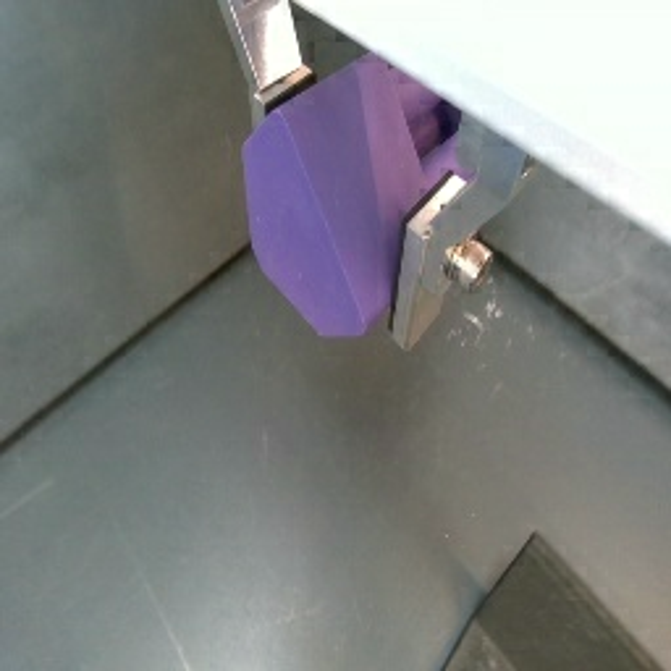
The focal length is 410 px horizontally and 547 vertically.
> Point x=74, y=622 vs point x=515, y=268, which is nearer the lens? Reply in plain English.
Between point x=74, y=622 and point x=515, y=268, the one closer to the camera is point x=74, y=622.
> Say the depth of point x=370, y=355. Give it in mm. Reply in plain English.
Point x=370, y=355 sits 246 millimeters from the camera.
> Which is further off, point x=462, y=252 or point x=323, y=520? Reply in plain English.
Looking at point x=462, y=252 and point x=323, y=520, the one further back is point x=323, y=520.
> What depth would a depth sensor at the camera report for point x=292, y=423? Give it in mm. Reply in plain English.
Seen from the camera, point x=292, y=423 lies at a depth of 227 millimeters.
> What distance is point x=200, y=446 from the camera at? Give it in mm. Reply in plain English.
Relative to the camera, point x=200, y=446 sits at a depth of 220 millimeters.
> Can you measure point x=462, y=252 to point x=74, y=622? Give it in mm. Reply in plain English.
The actual distance between point x=462, y=252 and point x=74, y=622 is close to 204 millimeters.
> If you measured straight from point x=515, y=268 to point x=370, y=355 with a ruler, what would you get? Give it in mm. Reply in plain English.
Point x=515, y=268 and point x=370, y=355 sit about 113 millimeters from each other.
